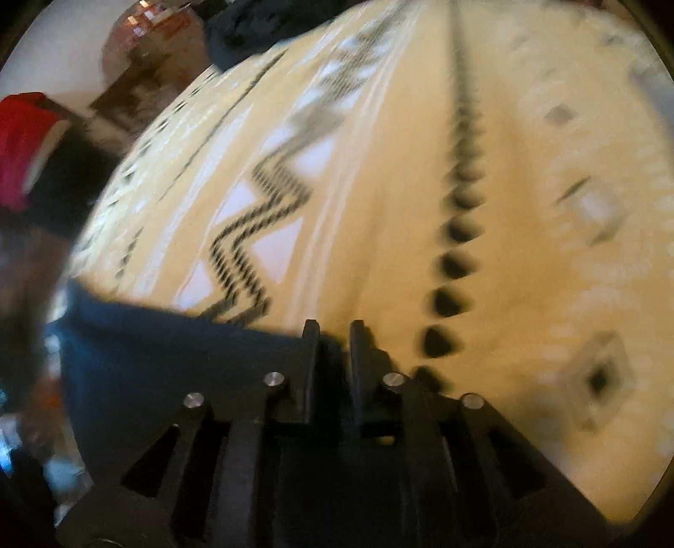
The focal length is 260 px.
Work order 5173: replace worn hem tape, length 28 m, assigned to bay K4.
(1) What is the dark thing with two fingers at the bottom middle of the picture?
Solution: It is a black gripper with two jaws.
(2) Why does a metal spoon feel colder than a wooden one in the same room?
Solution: Metal conducts heat away from your hand faster than wood does.
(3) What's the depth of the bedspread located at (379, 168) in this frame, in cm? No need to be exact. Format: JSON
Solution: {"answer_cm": 16}
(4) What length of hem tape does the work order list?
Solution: 28 m
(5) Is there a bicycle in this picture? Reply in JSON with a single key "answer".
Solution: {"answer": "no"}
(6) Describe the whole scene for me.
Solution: A black gripper reaches in from the bottom of the view, next to a piece of dark blue cloth. Behind it is a broad yellow fabric decorated with zigzags, diamonds and rows of dark shapes. The background at the left is cluttered and blurry, with something red near the edge.
